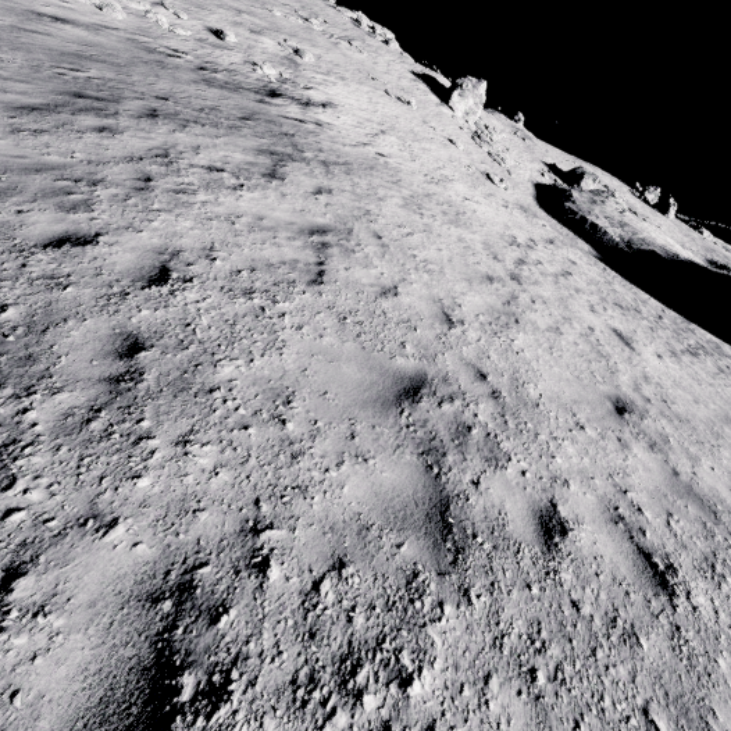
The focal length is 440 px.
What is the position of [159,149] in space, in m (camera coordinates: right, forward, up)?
(-3.70, 7.98, 3.91)

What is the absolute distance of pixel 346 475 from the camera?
3695mm

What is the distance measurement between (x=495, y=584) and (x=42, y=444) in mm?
3317

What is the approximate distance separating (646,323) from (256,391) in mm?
15974

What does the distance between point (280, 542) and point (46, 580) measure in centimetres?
125

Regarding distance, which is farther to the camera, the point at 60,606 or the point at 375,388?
the point at 375,388

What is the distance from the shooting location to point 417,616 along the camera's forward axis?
2.95 meters

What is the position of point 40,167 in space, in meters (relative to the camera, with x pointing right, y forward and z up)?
(-4.42, 6.12, 2.72)

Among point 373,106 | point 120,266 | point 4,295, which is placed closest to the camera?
point 4,295

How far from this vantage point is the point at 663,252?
92.5 feet

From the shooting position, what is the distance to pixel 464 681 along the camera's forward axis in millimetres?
2725

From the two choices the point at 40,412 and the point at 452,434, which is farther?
the point at 452,434

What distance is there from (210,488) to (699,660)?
3921 mm

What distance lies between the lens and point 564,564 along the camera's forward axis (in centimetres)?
374

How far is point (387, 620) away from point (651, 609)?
7.87 ft

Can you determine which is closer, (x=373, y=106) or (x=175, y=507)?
(x=175, y=507)

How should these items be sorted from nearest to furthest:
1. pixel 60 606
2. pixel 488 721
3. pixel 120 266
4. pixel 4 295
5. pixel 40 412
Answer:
pixel 60 606 < pixel 488 721 < pixel 40 412 < pixel 4 295 < pixel 120 266

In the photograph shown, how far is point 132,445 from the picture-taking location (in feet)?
10.7

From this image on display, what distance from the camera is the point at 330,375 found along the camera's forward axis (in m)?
4.73

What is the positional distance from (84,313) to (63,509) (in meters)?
2.16

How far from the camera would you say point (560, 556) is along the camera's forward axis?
3.80 meters

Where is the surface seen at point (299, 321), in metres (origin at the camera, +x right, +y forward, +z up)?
(-0.78, 5.38, 0.54)

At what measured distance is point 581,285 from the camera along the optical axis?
15093 mm
